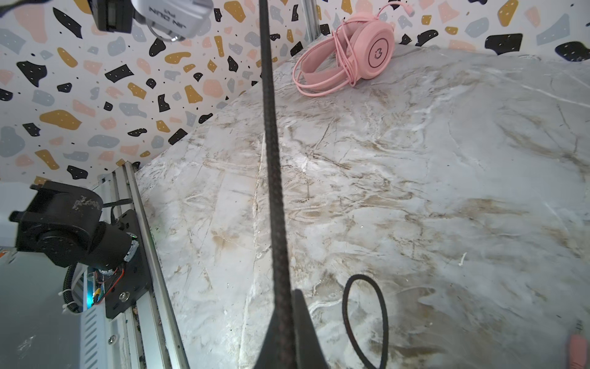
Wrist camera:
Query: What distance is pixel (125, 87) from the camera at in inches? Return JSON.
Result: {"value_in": 20.4}
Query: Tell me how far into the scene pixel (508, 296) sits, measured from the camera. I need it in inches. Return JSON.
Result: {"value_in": 8.0}
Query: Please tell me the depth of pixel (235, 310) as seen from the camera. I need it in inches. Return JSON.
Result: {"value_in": 10.6}
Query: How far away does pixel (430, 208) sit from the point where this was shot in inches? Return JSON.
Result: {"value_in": 10.7}
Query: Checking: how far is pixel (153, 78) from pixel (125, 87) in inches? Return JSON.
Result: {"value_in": 2.6}
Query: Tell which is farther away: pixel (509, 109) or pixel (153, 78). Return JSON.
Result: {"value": "pixel (153, 78)"}
